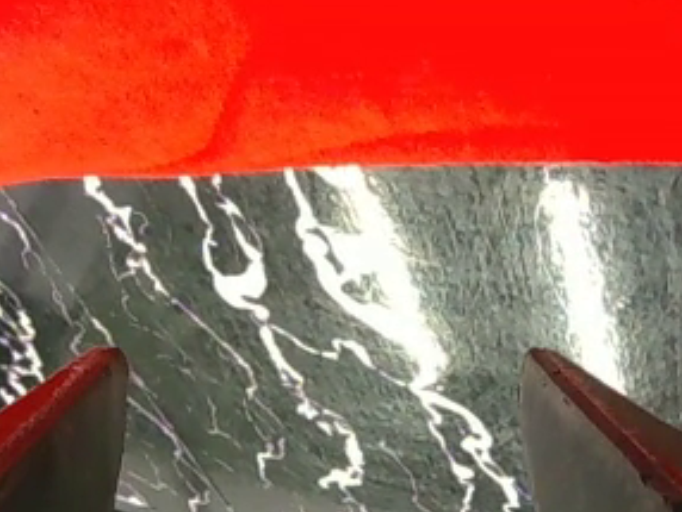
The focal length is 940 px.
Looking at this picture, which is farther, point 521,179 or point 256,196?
point 256,196

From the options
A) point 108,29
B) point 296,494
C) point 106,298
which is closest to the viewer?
point 108,29

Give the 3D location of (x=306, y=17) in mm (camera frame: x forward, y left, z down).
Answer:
(168, 6, -43)

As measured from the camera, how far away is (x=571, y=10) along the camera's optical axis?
146 millimetres

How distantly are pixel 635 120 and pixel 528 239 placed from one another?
0.054m

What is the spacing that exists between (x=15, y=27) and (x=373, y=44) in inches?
3.11

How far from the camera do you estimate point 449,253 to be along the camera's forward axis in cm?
21.8

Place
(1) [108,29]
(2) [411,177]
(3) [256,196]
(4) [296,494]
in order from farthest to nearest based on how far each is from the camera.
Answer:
(4) [296,494] > (3) [256,196] > (2) [411,177] > (1) [108,29]

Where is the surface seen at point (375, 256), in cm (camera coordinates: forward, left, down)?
(23.1, -0.8, 0.0)

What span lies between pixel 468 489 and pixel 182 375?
0.347ft

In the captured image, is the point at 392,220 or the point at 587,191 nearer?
the point at 587,191

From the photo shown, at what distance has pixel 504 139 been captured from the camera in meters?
0.169

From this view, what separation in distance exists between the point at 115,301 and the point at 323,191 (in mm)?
116

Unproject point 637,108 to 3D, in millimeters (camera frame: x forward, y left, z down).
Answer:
(152, -48, -24)

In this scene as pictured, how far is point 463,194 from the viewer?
0.202 meters

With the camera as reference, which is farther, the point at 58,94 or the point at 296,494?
the point at 296,494

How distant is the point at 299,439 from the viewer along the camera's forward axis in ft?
1.073

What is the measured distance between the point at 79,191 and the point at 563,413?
182mm

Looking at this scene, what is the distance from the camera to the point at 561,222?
0.643 ft

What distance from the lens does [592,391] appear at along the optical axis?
0.396 ft

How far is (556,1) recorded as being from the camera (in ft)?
0.480

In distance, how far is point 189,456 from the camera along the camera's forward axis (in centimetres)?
38.2

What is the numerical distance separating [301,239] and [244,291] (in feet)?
0.127
